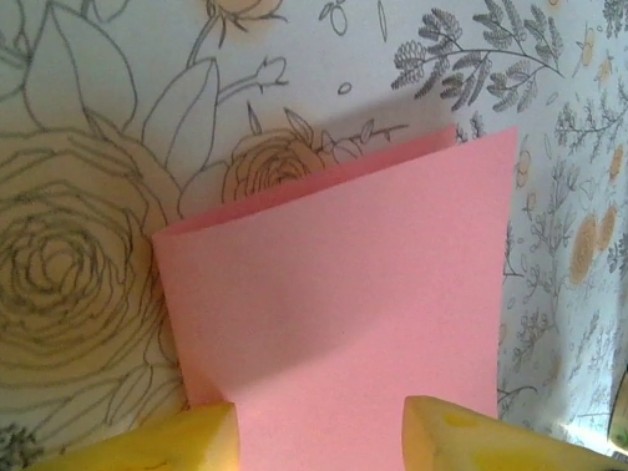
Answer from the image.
The spot at (x=548, y=158) or the spot at (x=161, y=76), which one's closer? The spot at (x=161, y=76)
how far behind the spot at (x=518, y=97), depth-wise, is the spot at (x=585, y=373), in cm? 15 cm
Give me the depth of the spot at (x=36, y=258). (Unit: cm) 7 cm
how far is the spot at (x=161, y=76) from the spot at (x=334, y=207) in real life
(Unit: cm) 4 cm
The spot at (x=570, y=319) or the spot at (x=334, y=207): which one is nearer the camera? The spot at (x=334, y=207)
How far would I have to move to get from the spot at (x=585, y=373) to the spot at (x=570, y=319) in a straight line, in cm? 8 cm
